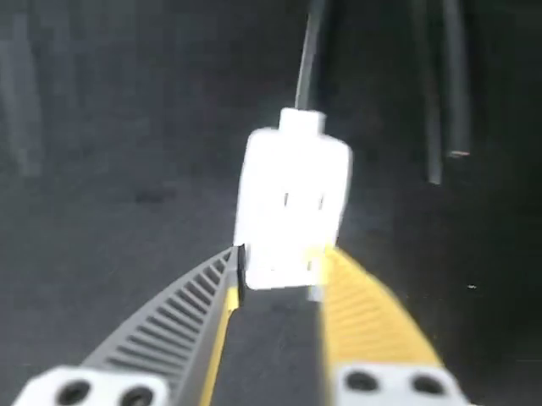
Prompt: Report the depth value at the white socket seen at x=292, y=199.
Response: About 0.119m

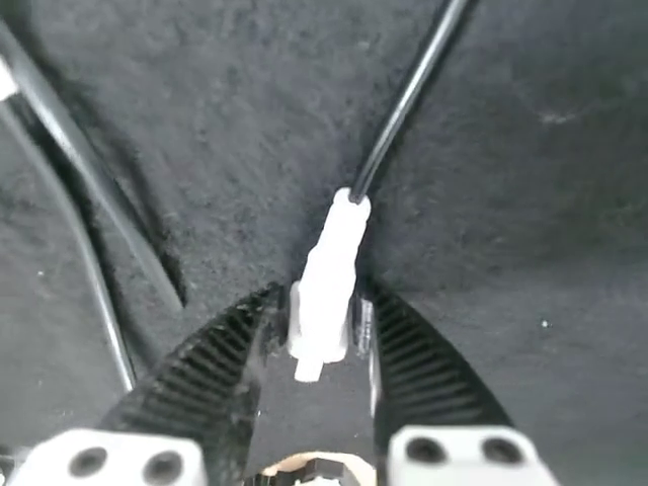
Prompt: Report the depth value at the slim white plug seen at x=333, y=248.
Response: About 0.104m

